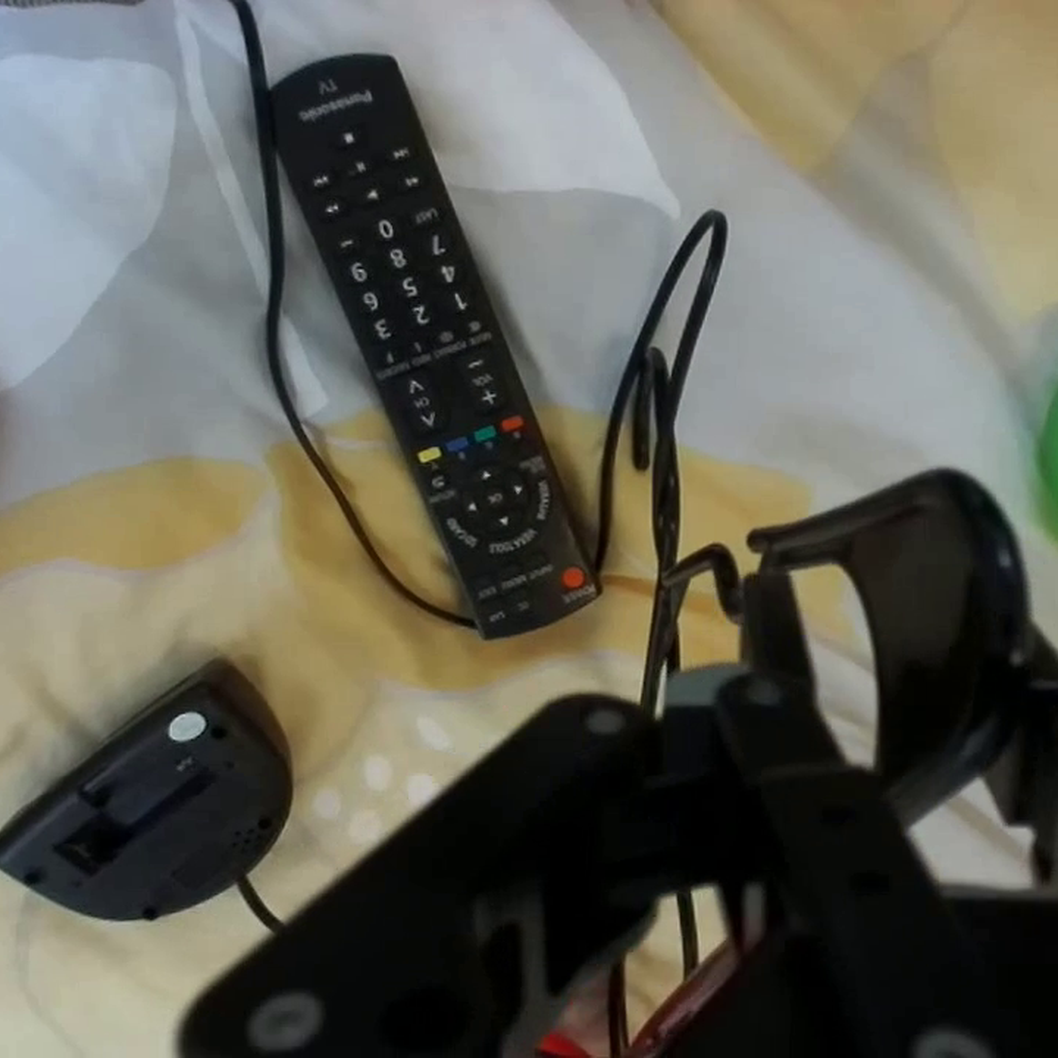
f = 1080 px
### Moving the black remote which way, left or right, would make it less off-centre in the picture?
right

### To drag the black remote toward the centre of the photo, which way should it be pulled, right or left?
right

